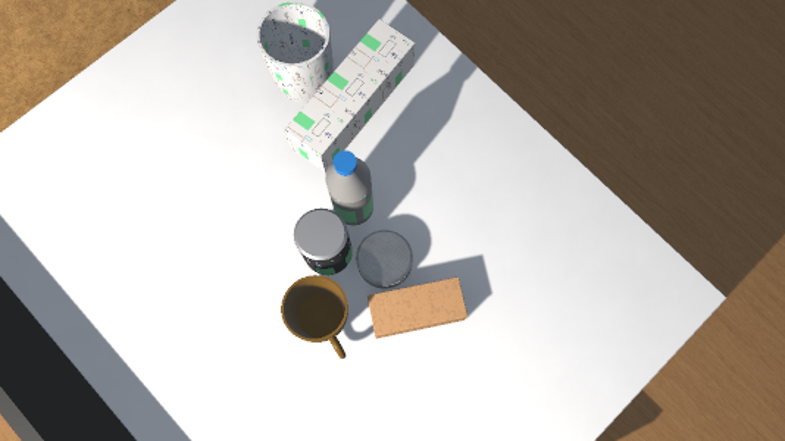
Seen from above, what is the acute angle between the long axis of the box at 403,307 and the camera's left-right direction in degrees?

about 12°

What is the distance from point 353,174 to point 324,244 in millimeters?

about 106mm

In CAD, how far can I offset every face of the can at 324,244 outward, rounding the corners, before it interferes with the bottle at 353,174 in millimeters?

about 15mm

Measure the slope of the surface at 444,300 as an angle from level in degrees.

about 0°

